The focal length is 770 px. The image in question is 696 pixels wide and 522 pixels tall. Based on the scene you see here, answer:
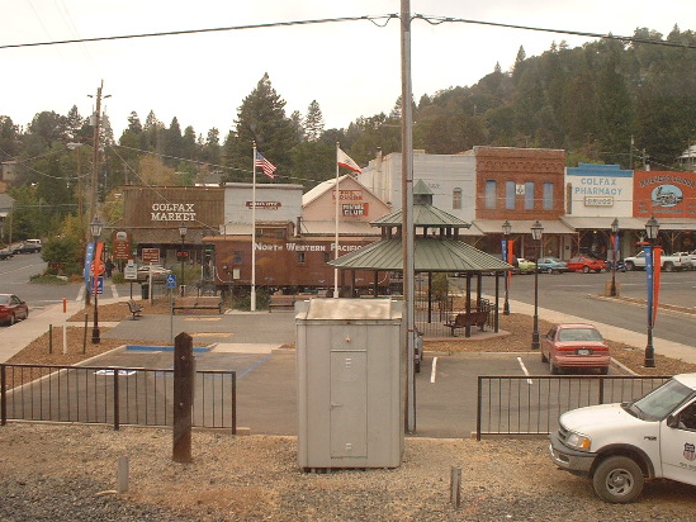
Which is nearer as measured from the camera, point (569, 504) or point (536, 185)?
point (569, 504)

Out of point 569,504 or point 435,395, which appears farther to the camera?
point 435,395

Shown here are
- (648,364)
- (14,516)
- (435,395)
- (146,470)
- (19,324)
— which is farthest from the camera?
(19,324)

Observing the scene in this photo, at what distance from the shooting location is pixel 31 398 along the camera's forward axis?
15.2 metres

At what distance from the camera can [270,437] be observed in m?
12.7

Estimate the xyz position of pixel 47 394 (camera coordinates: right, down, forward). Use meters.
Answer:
(-6.49, 2.89, 16.55)

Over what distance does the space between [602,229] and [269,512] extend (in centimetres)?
6439

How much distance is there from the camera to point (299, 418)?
10.6 metres

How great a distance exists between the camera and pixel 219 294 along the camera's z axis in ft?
142

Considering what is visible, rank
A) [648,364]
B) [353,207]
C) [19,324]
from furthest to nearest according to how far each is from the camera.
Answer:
1. [353,207]
2. [19,324]
3. [648,364]

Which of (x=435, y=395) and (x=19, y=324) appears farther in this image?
(x=19, y=324)

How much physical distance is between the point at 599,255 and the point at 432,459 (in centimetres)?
6364

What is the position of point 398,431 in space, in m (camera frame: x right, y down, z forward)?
(0.71, 2.38, 10.68)

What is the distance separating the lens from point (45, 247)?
61152 mm

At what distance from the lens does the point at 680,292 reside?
4776 cm

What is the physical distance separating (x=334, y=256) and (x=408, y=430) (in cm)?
3045

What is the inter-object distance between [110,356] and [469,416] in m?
13.4

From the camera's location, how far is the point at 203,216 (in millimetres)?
64962

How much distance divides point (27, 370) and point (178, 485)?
39.0ft

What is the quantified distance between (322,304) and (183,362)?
217 centimetres

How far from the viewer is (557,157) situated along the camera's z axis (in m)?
66.2

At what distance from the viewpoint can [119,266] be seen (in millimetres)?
61797

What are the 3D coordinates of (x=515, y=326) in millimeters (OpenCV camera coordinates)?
(6929, 2703, 31691)
